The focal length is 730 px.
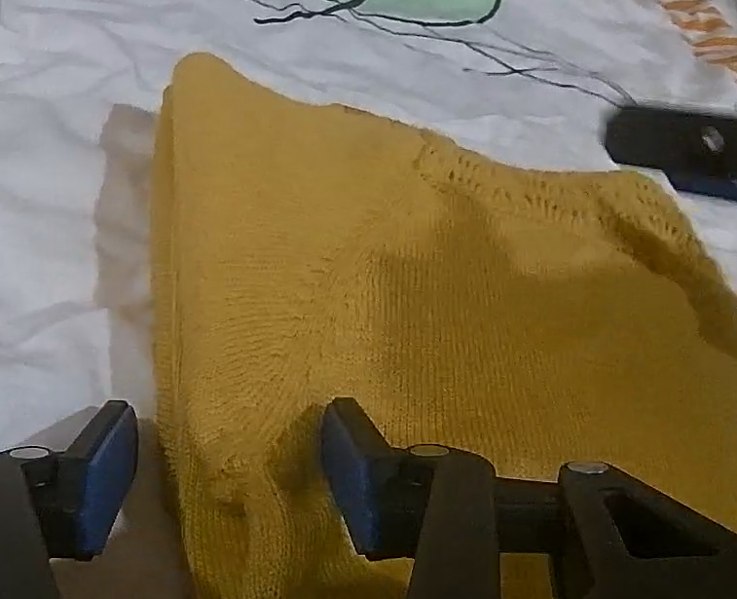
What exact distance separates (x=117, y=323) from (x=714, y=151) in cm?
14.2

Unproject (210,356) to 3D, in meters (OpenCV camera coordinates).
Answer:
(-0.031, 0.012, 0.141)

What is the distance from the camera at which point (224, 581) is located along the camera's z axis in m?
0.122

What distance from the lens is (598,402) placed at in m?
0.180

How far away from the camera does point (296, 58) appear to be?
0.319 metres

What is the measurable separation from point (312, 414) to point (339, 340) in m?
0.020

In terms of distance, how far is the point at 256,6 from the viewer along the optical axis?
1.145 ft

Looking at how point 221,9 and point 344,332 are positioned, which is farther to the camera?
point 221,9

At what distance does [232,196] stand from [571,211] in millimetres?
110

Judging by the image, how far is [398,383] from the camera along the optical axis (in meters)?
0.159

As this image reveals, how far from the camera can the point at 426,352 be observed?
167mm

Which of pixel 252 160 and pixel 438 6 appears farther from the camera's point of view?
pixel 438 6

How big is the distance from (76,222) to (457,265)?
103mm

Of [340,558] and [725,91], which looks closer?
[340,558]

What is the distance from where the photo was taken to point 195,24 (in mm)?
307

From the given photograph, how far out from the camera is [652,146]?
16.0cm

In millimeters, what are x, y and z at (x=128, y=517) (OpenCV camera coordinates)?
(-43, 41, 125)

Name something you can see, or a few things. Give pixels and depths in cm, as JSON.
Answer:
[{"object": "yellow knit garment", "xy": [435, 307], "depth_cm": 17.7}]
